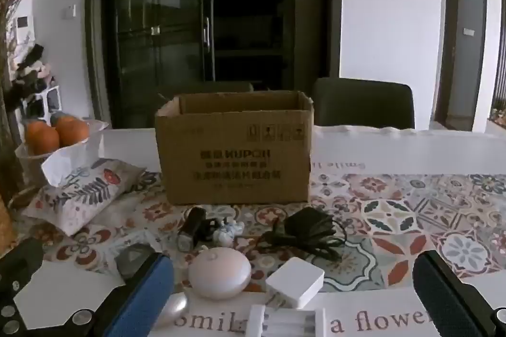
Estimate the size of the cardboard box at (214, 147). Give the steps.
Actual size ≈ 22.0 cm
Edge pixels: (157, 149), (310, 146)
Size in the image = √((310 − 157)² + (149 − 146)²) = 153 px
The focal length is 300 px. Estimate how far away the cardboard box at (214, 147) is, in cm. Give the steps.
Distance = focal length × actual size ÷ size in the image = 300 × 22.0 ÷ 153 = 43.1 cm
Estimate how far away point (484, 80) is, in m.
2.459
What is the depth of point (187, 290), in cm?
29.6
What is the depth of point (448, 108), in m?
3.500
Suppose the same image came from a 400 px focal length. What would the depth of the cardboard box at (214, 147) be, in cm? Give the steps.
Distance = focal length × actual size ÷ size in the image = 400 × 22.0 ÷ 153 = 57.5 cm
